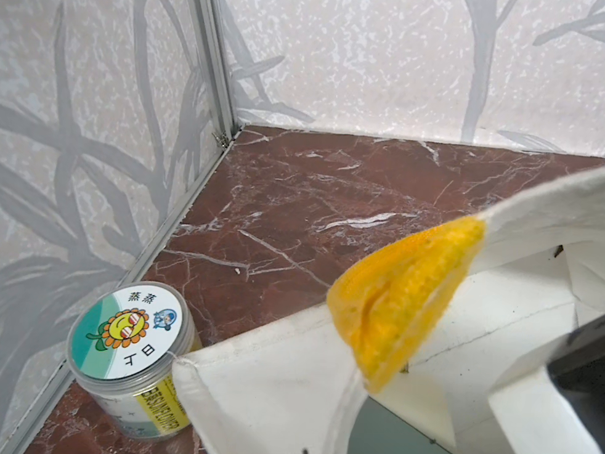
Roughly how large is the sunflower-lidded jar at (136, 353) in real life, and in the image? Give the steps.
Actual size ≈ 11.1 cm
Edges: (108, 294), (175, 433)
Size in pixels = √((175 - 108)² + (433 - 294)²) = 154 px
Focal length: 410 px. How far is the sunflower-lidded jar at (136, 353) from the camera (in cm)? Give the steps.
Depth = focal length · actual size / size in pixels = 410 · 11.1 / 154 = 29.6 cm
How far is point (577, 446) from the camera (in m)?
0.098
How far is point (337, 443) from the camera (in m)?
0.082
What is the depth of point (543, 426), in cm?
10.3
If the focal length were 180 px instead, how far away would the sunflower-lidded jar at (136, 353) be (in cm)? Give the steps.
Depth = focal length · actual size / size in pixels = 180 · 11.1 / 154 = 13.0 cm
